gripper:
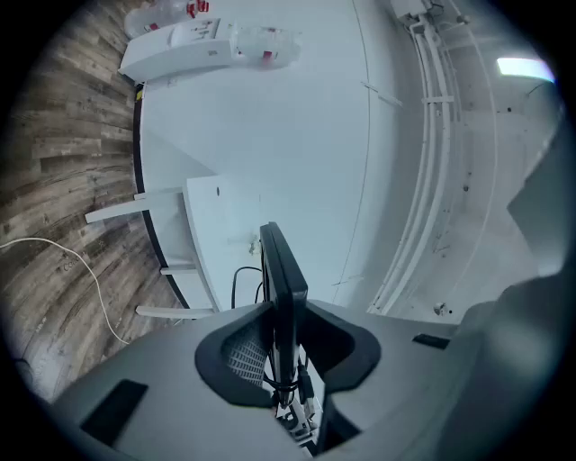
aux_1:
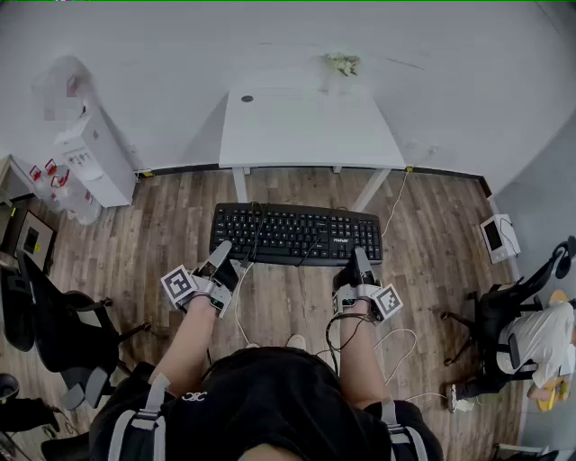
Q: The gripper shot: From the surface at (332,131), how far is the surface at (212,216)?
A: 48.0 inches
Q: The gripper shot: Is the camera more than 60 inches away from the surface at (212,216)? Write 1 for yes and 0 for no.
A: 0
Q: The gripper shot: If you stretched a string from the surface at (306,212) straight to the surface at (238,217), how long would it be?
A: 24.6 inches
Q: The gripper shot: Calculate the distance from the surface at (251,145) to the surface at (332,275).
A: 70.2 inches
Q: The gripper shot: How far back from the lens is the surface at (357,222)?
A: 59.8 inches
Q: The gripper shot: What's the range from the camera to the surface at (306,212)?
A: 50.7 inches
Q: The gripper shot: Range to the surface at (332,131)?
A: 40.9 inches
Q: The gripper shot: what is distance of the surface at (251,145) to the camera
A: 36.9 inches
